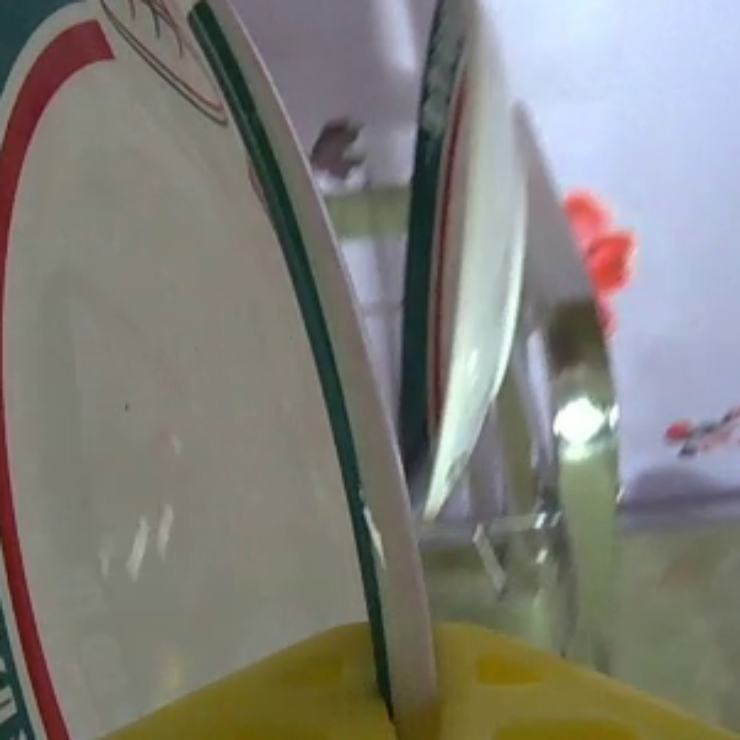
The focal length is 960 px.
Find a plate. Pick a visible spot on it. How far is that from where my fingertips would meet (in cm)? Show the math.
Where the fingertips would meet: at (415, 674), depth ~ 9.3 cm
Plate: at (470, 185), depth ~ 25.7 cm
Ahead = object depth - fingertip depth = 25.7 - 9.3 = 16.4 cm
Right of the fingertips ~ 1.8 cm
Down from the fingertips ~ -6.7 cm
Total distance = sqrt(ahead**2 + right**2 + down**2) = sqrt(16.4**2 + 1.8**2 + (-6.7)**2) = 17.8 cm
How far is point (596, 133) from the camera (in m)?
0.575
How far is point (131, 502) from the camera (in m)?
0.181
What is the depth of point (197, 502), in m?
0.164
